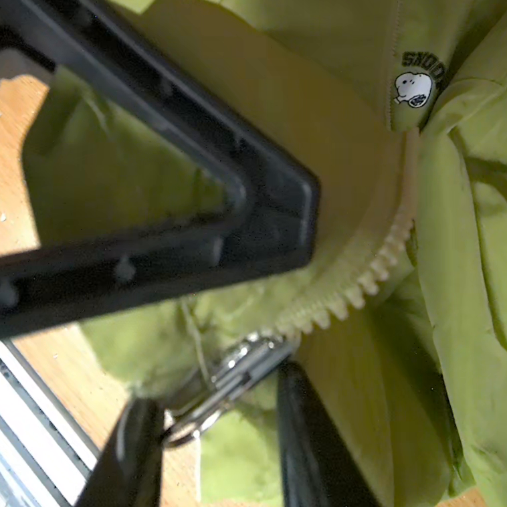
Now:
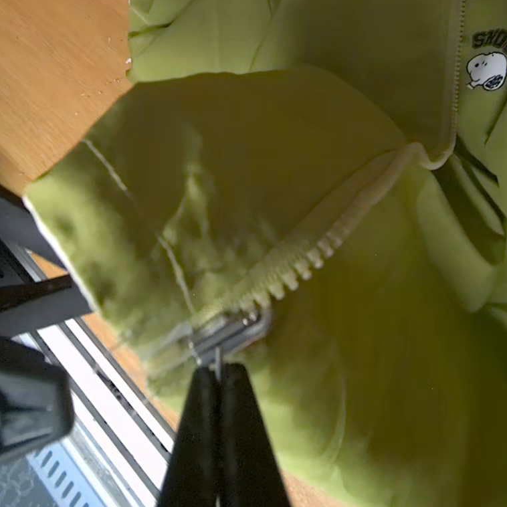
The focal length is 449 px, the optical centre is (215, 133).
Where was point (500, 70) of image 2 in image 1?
[425, 90]
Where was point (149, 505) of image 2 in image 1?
[30, 488]
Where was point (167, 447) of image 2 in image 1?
[56, 428]
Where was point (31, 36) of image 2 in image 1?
out of view
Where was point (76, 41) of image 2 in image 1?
out of view
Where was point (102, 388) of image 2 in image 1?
out of view
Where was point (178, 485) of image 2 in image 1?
on the gripper
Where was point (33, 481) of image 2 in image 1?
out of view
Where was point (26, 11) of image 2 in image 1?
out of view
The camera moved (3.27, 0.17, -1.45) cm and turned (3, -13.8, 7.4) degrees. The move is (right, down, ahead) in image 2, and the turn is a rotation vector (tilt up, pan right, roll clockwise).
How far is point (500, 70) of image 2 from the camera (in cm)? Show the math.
In image 1: (425, 90)
Lens distortion: small
Without the rotation = (425, 90) rotated by (-3, 13.8, -7.4) degrees = (567, 70)
Disparity in x = 567 - 500 = 67 px
Pixels from centre = 567 - 215 = 352 px
Depth = (focal length × move right - pixels from centre × move ahead) / disparity = (449 × 3.27 - 352 × (-1.45)) / 67 = (1468.23 - (-510.4)) / 67 = 1978.63 / 67 = 29.5 cm
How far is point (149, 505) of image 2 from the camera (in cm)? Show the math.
In image 1: (30, 488)
Lens distortion: small, but non-square pixels can throw off triangulation
Depth by eye ≈ 38.8 cm
